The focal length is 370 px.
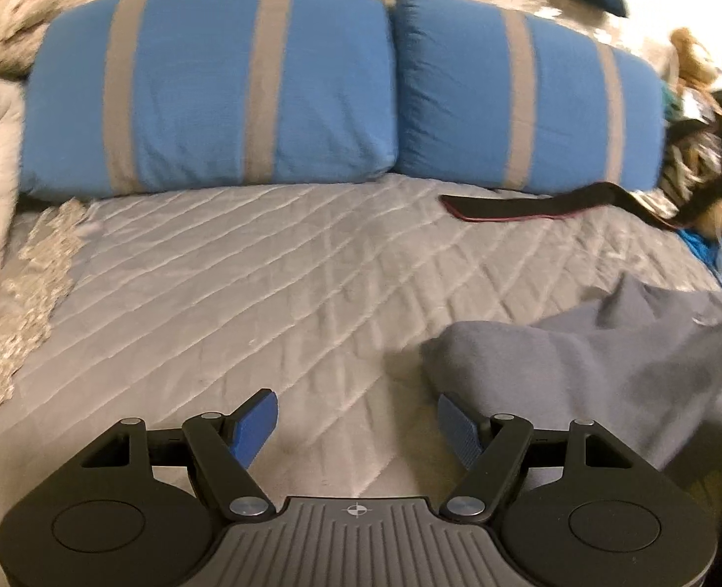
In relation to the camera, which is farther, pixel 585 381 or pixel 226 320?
pixel 226 320

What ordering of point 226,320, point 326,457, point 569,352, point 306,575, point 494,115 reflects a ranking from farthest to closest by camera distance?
point 494,115 → point 226,320 → point 569,352 → point 326,457 → point 306,575

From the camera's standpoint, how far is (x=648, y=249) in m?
0.46

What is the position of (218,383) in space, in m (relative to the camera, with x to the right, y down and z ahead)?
(-0.104, 0.065, 0.249)

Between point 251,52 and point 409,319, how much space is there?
40.2cm

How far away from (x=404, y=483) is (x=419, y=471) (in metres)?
0.01

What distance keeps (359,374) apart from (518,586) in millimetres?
230

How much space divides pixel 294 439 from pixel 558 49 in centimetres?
68.1

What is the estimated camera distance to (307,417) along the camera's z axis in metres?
0.23

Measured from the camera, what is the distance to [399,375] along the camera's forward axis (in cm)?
26.4

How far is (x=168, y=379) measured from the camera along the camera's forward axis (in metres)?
0.24

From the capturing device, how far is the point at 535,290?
372 millimetres

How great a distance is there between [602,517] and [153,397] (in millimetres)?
272

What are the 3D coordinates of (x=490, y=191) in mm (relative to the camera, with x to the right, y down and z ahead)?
(206, -165, 547)

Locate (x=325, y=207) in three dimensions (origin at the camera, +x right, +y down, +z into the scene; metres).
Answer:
(-0.045, -0.109, 0.459)

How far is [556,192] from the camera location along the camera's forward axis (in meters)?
0.56

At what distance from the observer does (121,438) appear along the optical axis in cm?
7.5

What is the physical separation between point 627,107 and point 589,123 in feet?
0.39

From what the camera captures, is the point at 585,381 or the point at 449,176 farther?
the point at 449,176

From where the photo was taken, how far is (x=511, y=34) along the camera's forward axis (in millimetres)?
446

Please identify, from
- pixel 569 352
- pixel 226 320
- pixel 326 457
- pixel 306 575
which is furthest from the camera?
pixel 226 320

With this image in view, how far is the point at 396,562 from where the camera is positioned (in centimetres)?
4.4

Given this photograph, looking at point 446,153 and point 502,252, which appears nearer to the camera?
point 502,252
